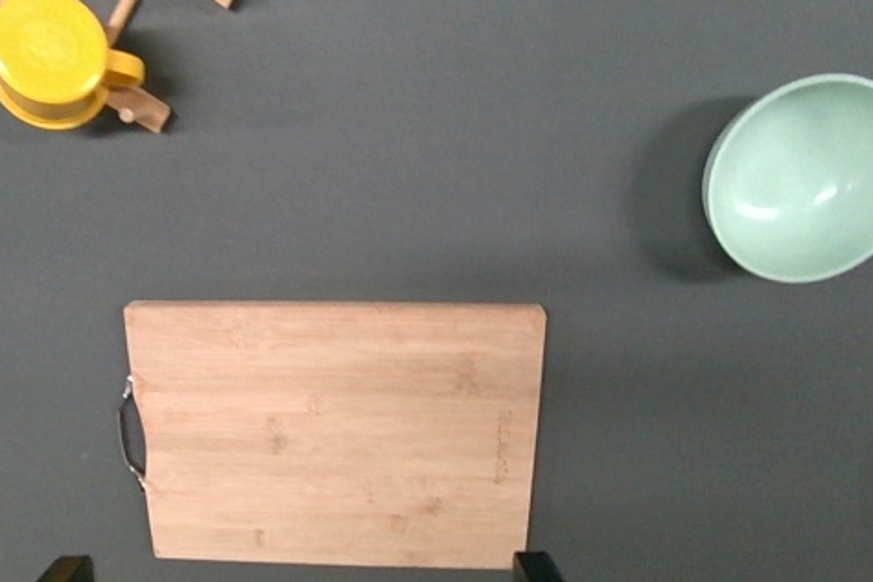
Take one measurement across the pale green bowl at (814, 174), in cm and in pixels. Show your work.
Actual span ≈ 13.0 cm
Edges: (772, 92), (857, 263)
Span in pixels = √((857 - 772)² + (263 - 92)²) = 191 px
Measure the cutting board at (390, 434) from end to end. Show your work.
Actual span ≈ 32.4 cm
Edges: (143, 429), (534, 437)
Span in pixels = √((534 - 143)² + (437 - 429)²) = 391 px
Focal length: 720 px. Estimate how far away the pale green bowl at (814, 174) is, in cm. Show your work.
Depth = focal length · actual span / span in pixels = 720 · 13.0 / 191 = 49.0 cm
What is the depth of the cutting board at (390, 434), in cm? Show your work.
Depth = focal length · actual span / span in pixels = 720 · 32.4 / 391 = 59.7 cm
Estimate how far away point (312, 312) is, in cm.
55.7
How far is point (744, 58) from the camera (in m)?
0.492
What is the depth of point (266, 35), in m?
0.505
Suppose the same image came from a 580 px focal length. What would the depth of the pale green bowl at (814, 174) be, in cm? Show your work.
Depth = focal length · actual span / span in pixels = 580 · 13.0 / 191 = 39.5 cm
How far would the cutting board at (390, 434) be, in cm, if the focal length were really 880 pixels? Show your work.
Depth = focal length · actual span / span in pixels = 880 · 32.4 / 391 = 72.9 cm
